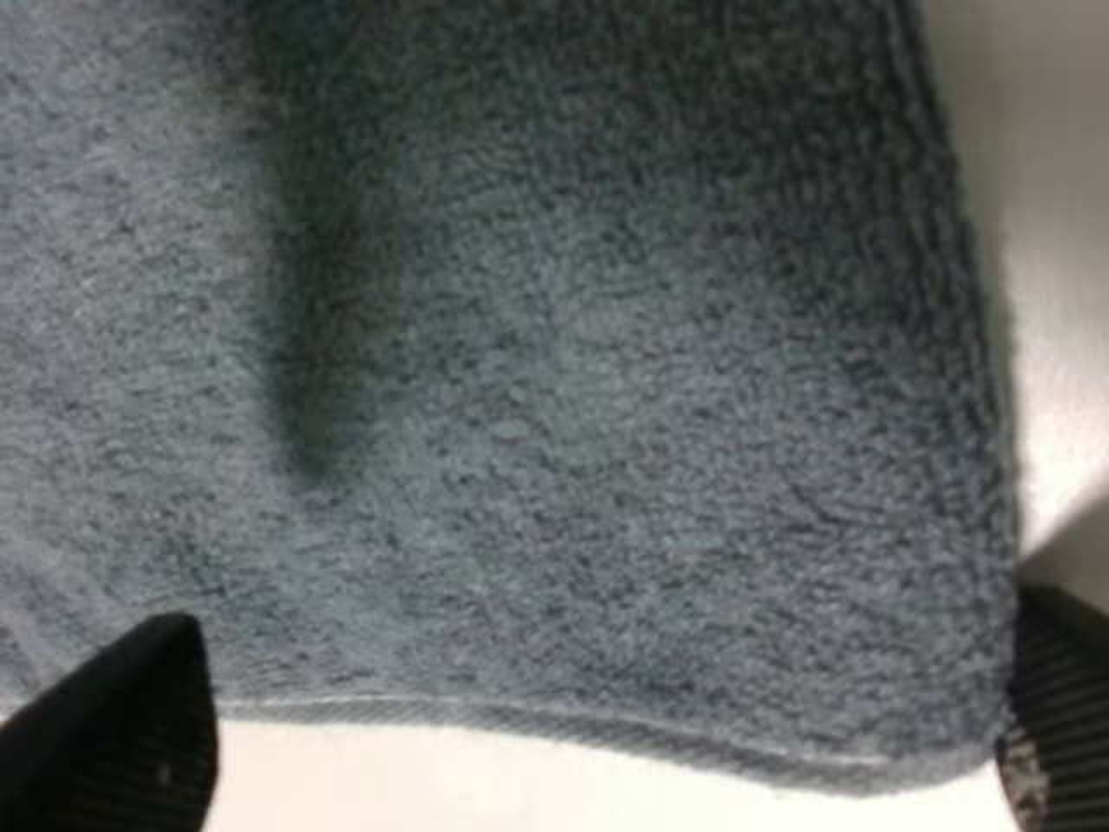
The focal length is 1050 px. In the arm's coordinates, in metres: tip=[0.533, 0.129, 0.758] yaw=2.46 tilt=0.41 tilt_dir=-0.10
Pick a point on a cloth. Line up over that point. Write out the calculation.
Cloth: pixel (513, 359)
Spot straight below the gripper: (628, 595)
Offset right in the image ≈ -0.014 m
Offset up in the image ≈ 0.032 m
Image right, in the arm's axes = (cos(yaw), sin(yaw)) = (cos(2.46), sin(2.46)) = (-0.777, 0.630)
Image up, in the arm's axes = (-sin(yaw), cos(yaw)) = (-0.630, -0.777)
Move = offset right × image right + offset up × image up = -0.014 × (-0.777, 0.630) + 0.032 × (-0.630, -0.777) = (-0.009, -0.034) m
Target = tip + move = (0.533, 0.129) + (-0.009, -0.034) = (0.524, 0.095) m
Distance to move = √((-0.009)² + (-0.034)²) = 0.035 m
Lined up already (within 0.02 m)? 0.035 ≥ 0.02, so no
